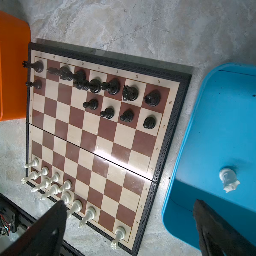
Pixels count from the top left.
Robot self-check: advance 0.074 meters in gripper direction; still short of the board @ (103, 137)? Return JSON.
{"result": true}
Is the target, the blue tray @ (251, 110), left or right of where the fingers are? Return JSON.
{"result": "right"}
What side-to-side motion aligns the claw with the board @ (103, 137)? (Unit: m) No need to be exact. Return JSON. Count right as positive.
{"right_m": -0.04}
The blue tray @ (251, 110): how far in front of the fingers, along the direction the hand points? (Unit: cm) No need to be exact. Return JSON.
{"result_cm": 9}
